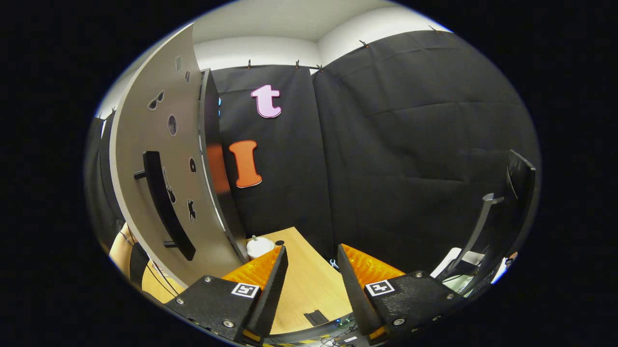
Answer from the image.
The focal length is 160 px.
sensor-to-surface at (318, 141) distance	38.5 cm
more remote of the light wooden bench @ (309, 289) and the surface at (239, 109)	The surface at (239, 109)
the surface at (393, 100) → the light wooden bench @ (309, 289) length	36.3 cm
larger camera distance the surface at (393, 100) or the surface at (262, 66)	The surface at (262, 66)
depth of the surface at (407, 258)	23.1 cm
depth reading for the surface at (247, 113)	30.1 cm
